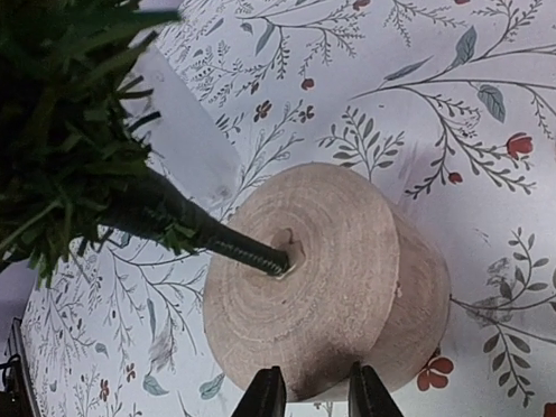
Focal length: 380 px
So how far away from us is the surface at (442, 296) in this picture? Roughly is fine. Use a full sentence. Along the camera's viewing axis, the surface at (442, 296) is 12 cm out.
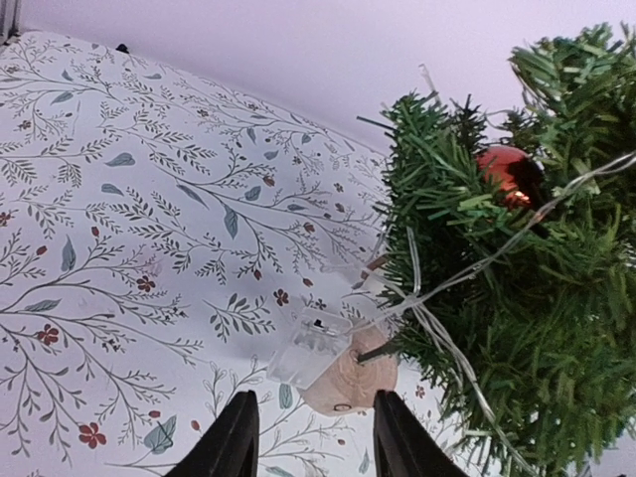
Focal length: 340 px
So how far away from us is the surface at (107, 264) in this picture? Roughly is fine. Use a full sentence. Along the camera's viewing axis, the surface at (107, 264) is 24 cm out.
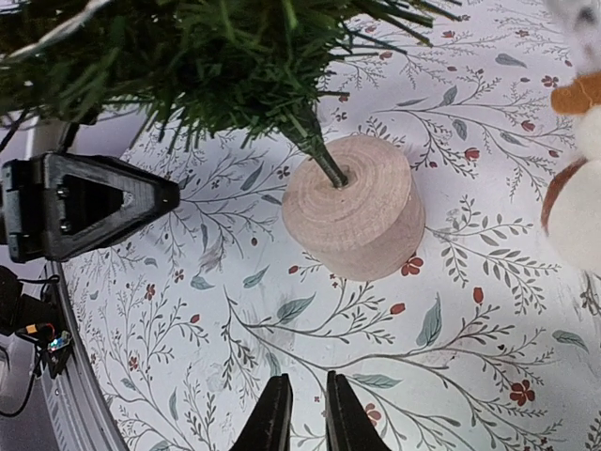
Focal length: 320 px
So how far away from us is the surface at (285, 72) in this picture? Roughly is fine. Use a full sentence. Along the camera's viewing axis, the surface at (285, 72) is 10 cm out.
